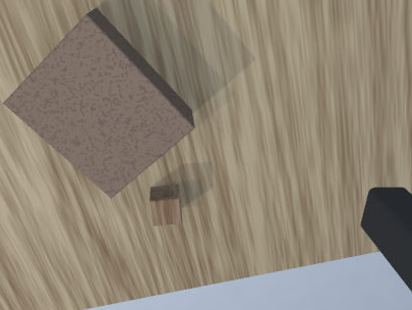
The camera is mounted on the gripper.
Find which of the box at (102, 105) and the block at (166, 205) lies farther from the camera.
The block is farther.
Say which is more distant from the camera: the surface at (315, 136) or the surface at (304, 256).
I think the surface at (304, 256).
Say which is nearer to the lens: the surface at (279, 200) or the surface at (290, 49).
I'd say the surface at (290, 49).
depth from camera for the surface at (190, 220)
Approximately 35.1 cm.
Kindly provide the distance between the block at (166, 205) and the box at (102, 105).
The distance is about 9.7 cm.
